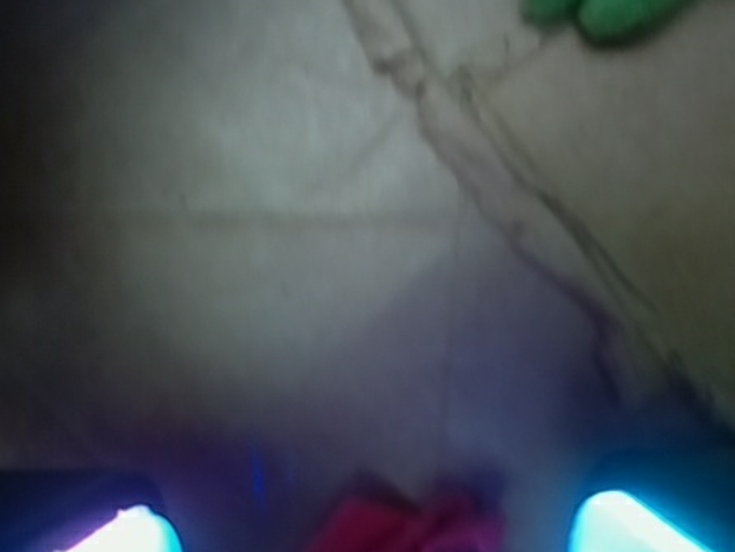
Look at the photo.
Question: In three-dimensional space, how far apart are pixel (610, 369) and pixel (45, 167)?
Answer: 98 mm.

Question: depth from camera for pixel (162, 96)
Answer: 84 mm.

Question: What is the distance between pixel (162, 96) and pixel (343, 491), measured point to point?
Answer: 71 mm.

